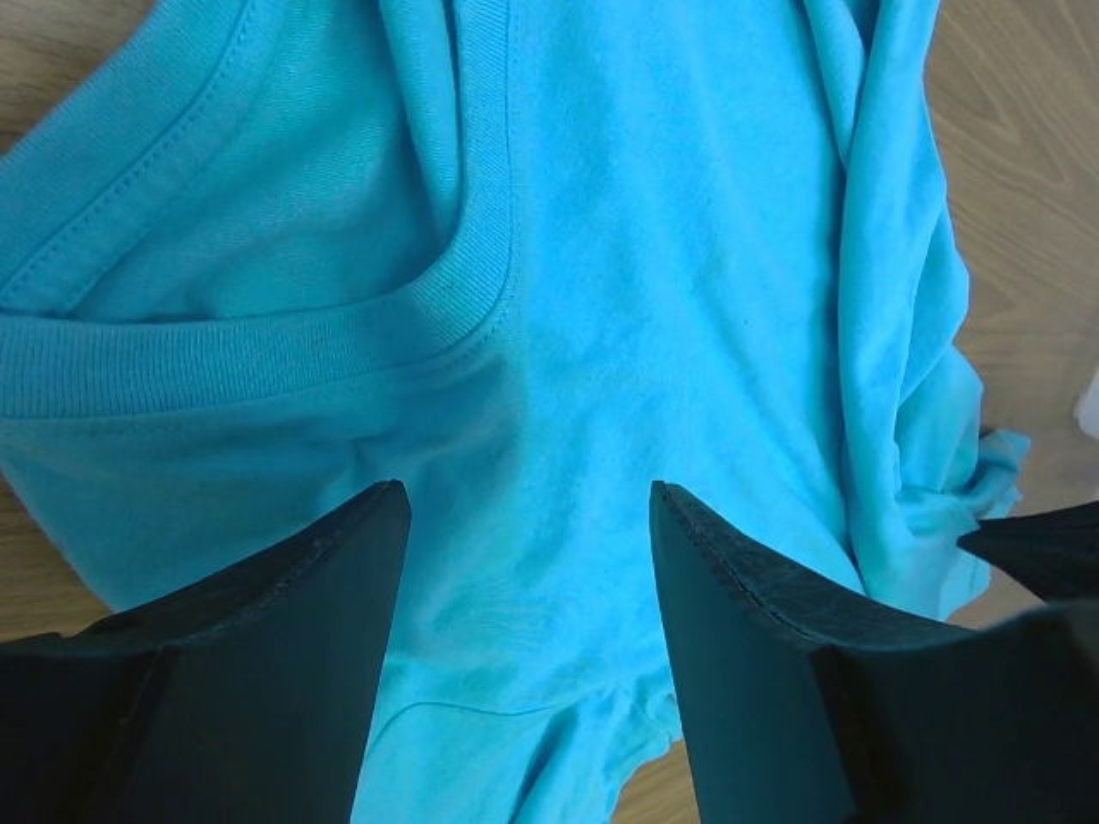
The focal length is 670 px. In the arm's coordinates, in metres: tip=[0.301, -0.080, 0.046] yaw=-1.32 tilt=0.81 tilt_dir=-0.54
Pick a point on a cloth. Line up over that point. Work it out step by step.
Cloth: at (536, 258)
Spot straight below the gripper: (479, 464)
Gap right in the image ~ 0.025 m
Gap up in the image ~ 0.047 m
Image right, in the arm's axes = (cos(yaw), sin(yaw)) = (cos(-1.32), sin(-1.32)) = (0.248, -0.969)
Image up, in the arm's axes = (-sin(yaw), cos(yaw)) = (0.969, 0.248)
Move = gap right * image right + gap up * image up = 0.025 * (0.248, -0.969) + 0.047 * (0.969, 0.248) = (0.052, -0.013) m
New position = tip + move = (0.301, -0.080) + (0.052, -0.013) = (0.353, -0.093) m
Length of the move = sqrt(0.052**2 + (-0.013)**2) = 0.054 m
Lined up before moving (within 0.02 m)? 0.054 >= 0.02, so no
